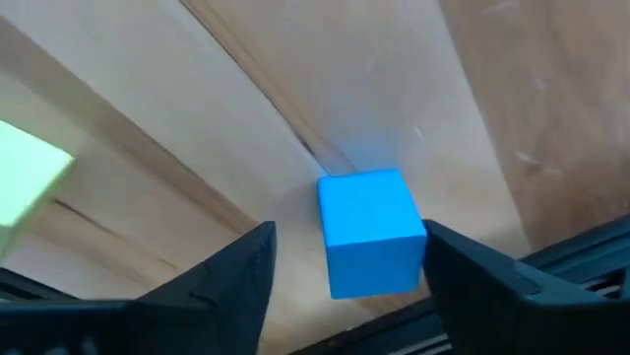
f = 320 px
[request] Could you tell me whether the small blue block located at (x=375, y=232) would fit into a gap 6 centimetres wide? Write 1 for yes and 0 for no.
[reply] 1
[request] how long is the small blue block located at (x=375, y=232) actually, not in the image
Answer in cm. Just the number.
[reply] 4.0
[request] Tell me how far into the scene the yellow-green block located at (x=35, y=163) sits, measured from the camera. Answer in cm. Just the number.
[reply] 8.9
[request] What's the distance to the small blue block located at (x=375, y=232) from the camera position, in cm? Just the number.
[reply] 9.2
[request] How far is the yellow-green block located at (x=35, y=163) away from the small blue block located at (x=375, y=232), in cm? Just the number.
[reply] 9.8
